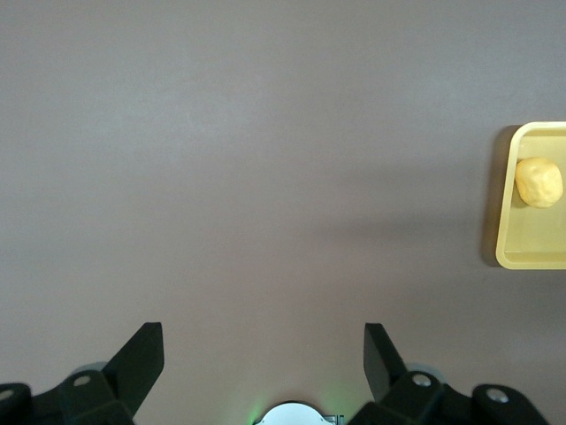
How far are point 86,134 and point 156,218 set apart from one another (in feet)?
0.647

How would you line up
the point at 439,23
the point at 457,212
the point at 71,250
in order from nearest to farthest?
the point at 439,23 → the point at 457,212 → the point at 71,250

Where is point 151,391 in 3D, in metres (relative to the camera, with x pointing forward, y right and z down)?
(0.737, -0.291, 0.380)

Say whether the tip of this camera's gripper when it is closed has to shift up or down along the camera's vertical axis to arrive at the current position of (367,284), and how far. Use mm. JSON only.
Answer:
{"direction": "down", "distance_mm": 71}

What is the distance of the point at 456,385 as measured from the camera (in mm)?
708

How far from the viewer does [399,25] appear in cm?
56.6

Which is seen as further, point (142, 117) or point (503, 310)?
point (503, 310)

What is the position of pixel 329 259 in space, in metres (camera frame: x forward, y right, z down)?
(0.659, 0.084, 0.084)

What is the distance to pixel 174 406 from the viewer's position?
0.743 m

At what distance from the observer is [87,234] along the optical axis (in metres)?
0.665

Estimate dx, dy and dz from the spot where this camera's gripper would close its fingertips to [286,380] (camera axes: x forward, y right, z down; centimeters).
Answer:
(55.5, 1.3, 28.3)

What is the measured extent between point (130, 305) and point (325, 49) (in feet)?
2.017

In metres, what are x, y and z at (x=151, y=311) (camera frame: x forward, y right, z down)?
(0.695, -0.273, 0.193)

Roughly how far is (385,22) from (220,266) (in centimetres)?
52.1

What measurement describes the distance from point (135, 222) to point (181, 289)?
0.517 ft

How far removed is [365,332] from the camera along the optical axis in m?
0.149

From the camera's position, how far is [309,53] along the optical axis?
22.86 inches

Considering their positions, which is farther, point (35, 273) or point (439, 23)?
point (35, 273)

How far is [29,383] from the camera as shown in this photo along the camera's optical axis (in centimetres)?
74.3

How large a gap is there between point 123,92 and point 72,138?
13.0 cm

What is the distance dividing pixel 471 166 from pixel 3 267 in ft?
3.041

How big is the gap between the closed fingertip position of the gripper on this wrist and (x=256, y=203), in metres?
0.485

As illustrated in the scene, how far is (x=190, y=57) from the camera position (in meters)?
0.588

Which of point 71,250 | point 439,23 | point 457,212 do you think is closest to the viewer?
point 439,23

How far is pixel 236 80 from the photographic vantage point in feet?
1.948

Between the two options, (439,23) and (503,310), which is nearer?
(439,23)

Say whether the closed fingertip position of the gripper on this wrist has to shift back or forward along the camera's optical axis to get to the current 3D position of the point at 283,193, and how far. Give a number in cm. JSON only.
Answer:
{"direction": "forward", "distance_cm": 47.0}
